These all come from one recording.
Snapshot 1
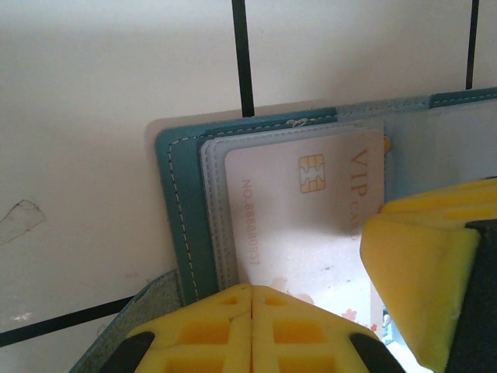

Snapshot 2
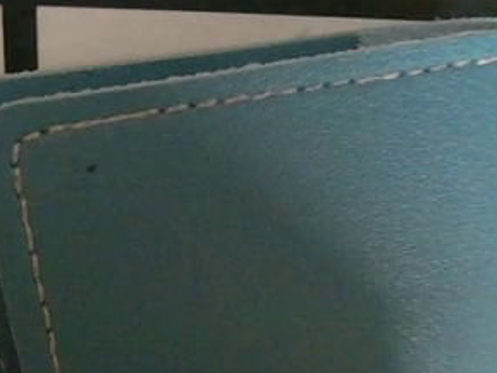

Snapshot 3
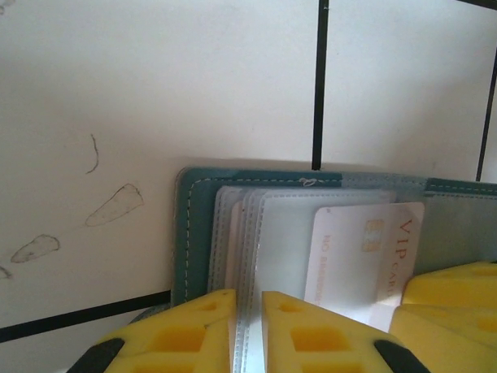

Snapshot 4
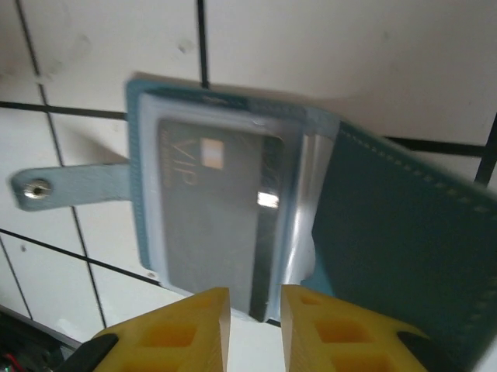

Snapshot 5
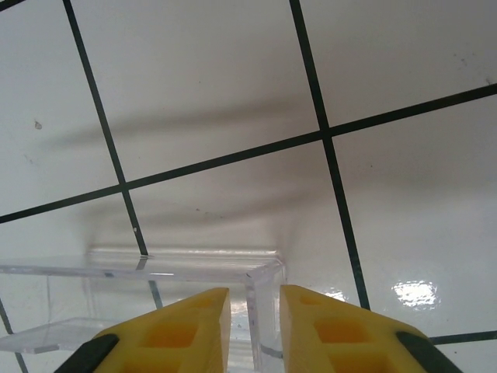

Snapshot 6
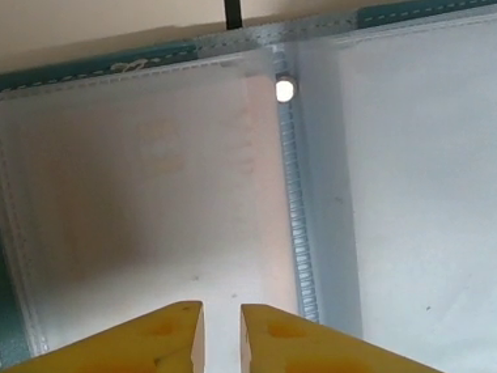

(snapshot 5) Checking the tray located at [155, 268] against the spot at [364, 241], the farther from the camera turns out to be the tray located at [155, 268].
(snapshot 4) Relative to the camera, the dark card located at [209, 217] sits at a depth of 5 inches.
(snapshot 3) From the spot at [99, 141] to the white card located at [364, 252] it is 4 inches.
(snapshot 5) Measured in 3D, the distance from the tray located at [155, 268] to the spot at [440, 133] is 6 inches.
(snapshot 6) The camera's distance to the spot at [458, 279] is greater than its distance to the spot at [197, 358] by 2 inches.
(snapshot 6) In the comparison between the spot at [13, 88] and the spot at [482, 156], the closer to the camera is the spot at [13, 88].
